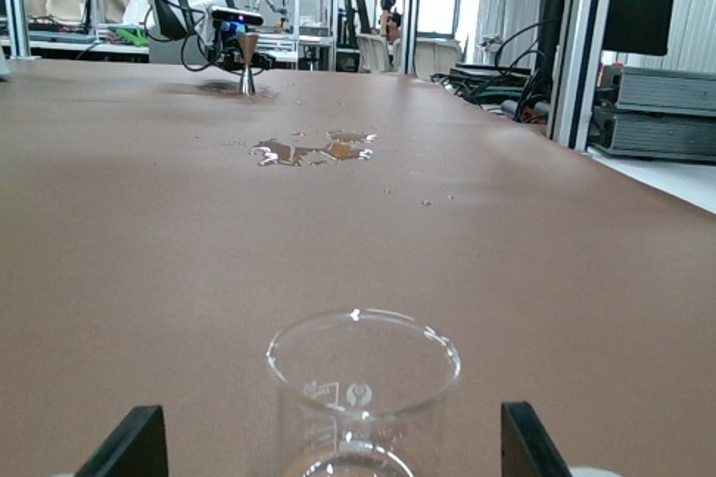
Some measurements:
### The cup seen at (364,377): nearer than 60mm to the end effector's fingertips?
No

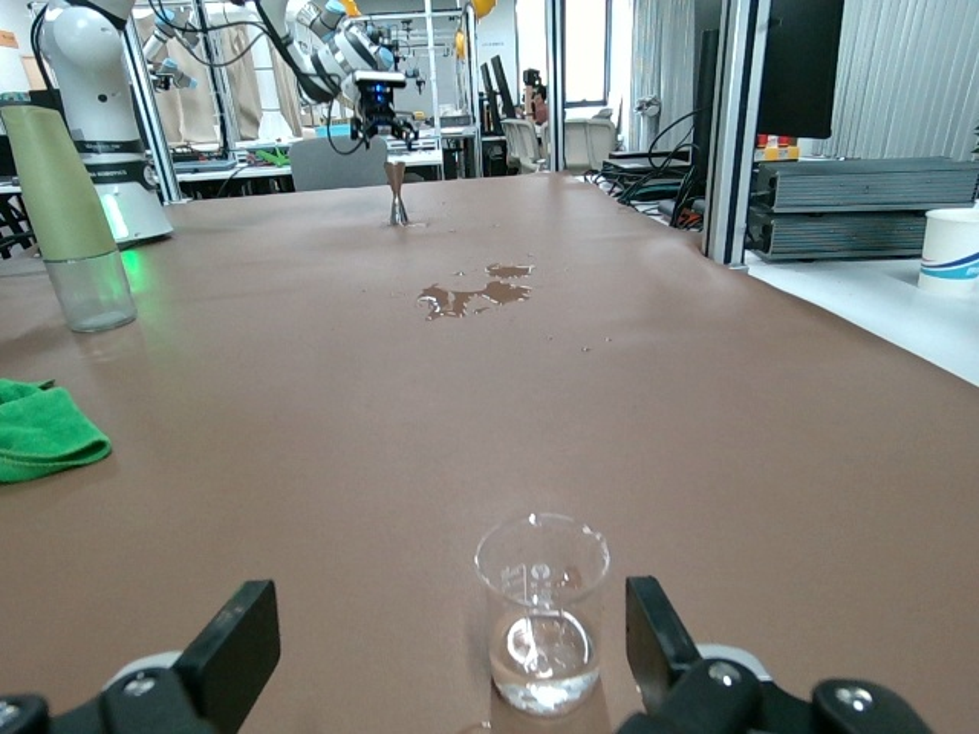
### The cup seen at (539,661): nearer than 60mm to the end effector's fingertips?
No

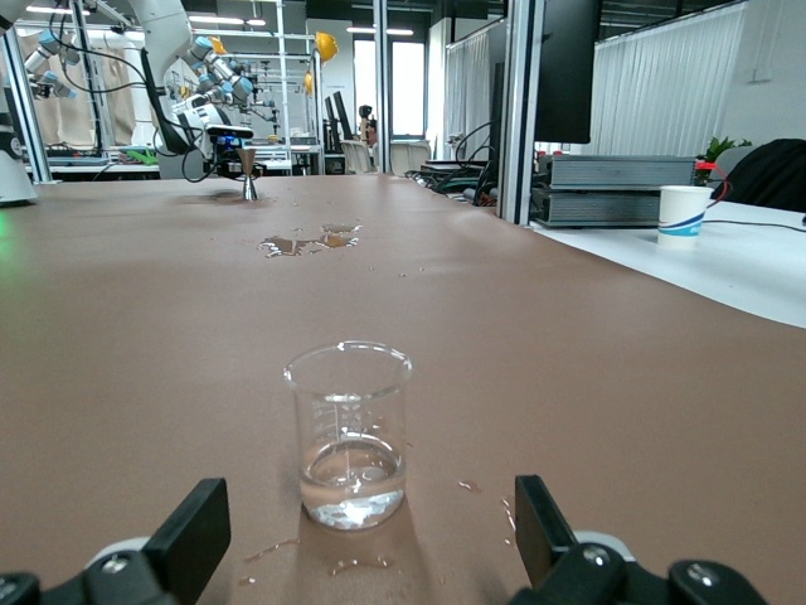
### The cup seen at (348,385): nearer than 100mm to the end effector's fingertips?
Yes

